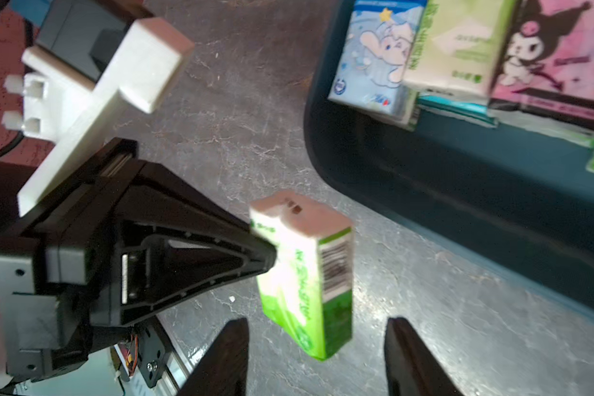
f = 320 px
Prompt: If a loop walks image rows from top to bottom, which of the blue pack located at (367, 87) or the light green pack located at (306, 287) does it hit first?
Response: The blue pack

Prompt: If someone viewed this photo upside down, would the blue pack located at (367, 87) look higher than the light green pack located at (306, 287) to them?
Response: No

